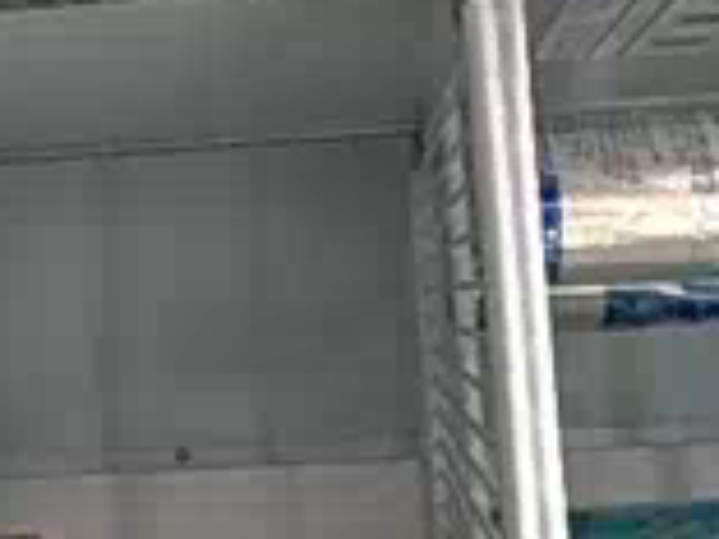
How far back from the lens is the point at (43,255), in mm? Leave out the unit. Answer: 601
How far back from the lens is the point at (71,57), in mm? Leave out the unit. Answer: 373
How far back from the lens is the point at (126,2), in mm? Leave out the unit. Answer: 309
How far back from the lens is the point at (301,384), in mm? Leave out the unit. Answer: 606
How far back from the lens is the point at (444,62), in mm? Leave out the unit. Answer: 423
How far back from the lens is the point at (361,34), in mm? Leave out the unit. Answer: 370
